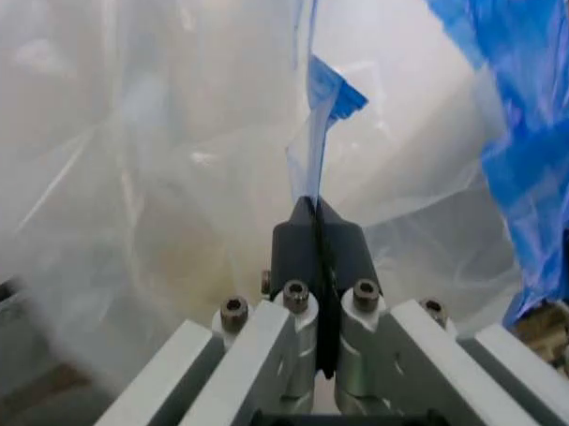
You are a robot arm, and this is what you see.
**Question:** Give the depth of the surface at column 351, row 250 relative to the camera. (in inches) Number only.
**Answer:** 4.4

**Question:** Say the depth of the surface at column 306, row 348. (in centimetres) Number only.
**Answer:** 8.8

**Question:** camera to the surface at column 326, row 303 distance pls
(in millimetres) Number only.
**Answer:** 98

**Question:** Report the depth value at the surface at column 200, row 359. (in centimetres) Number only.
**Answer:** 7.1

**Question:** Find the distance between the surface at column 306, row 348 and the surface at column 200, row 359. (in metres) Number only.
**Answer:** 0.032

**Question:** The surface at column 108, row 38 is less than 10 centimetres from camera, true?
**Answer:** no

